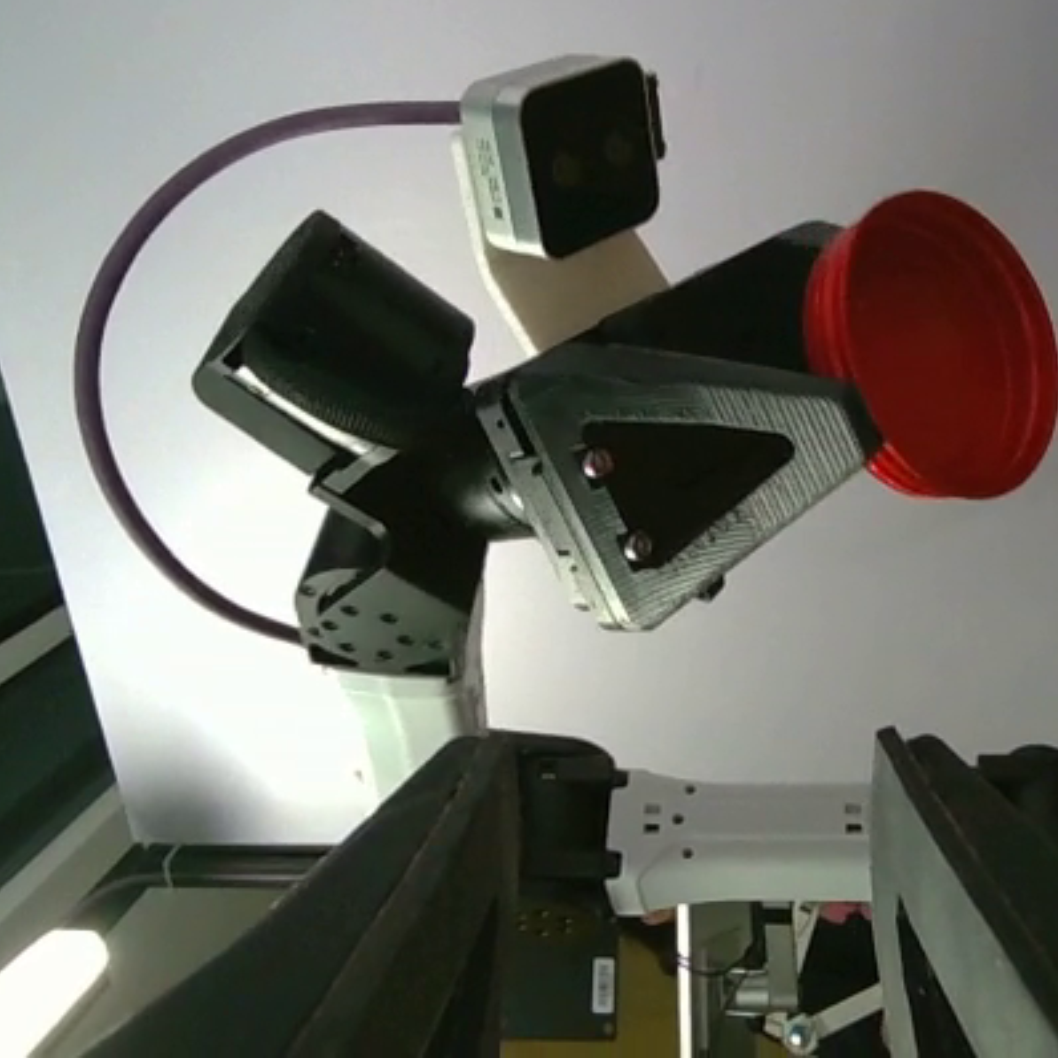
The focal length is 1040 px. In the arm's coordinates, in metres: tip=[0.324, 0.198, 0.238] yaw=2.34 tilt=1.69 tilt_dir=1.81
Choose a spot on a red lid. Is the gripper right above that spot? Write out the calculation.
Red lid: pixel (926, 312)
Going straight down, the gripper lands: right of the image
Gap right in the image: about 0.130 m, ignoring height (the point only appears left of the landing spot because of the viewpoint)
Gap up in the image: about -0.069 m
Image right, in the arm's axes = (cos(yaw), sin(yaw)) = (cos(2.34), sin(2.34)) = (-0.696, 0.718)
Image up, in the arm's axes = (-sin(yaw), cos(yaw)) = (-0.718, -0.696)
Move = gap right * image right + gap up * image up = 0.130 * (-0.696, 0.718) + (-0.069) * (-0.718, -0.696) = (-0.041, 0.141) m
Target = tip + move = (0.324, 0.198) + (-0.041, 0.141) = (0.283, 0.339) m
Length of the move = sqrt((-0.041)^2 + 0.141^2) = 0.147 m
Lined up (within 0.02 m)? 0.147 >= 0.02, so no
